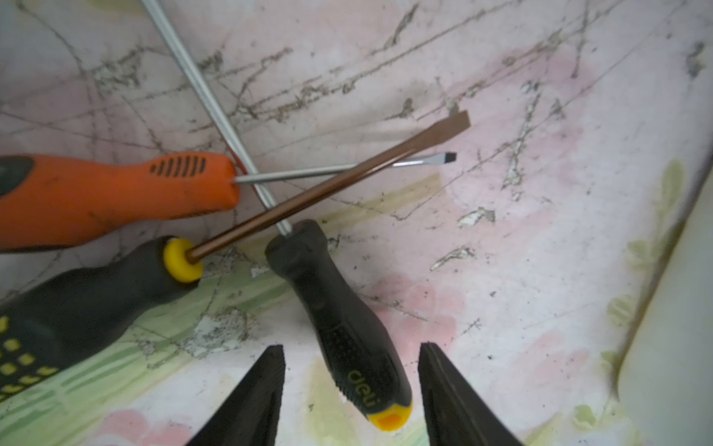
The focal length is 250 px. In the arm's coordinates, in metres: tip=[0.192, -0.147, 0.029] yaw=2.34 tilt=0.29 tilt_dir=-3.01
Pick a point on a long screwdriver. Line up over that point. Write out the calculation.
Long screwdriver: at (68, 200)
Going straight down, the gripper lands at: (351, 358)
Gap right in the picture: about -0.075 m
Gap up in the picture: about 0.061 m
Picture right, in the arm's axes = (cos(yaw), sin(yaw)) = (cos(2.34), sin(2.34)) = (-0.696, 0.718)
Picture up, in the arm's axes = (-sin(yaw), cos(yaw)) = (-0.718, -0.696)
Move = gap right * picture right + gap up * picture up = -0.075 * (-0.696, 0.718) + 0.061 * (-0.718, -0.696) = (0.008, -0.096) m
New position = tip + move = (0.192, -0.147) + (0.008, -0.096) = (0.200, -0.243) m
Distance to move = sqrt(0.008^2 + (-0.096)^2) = 0.096 m
Lined up before moving (within 0.02 m)? 0.096 >= 0.02, so no
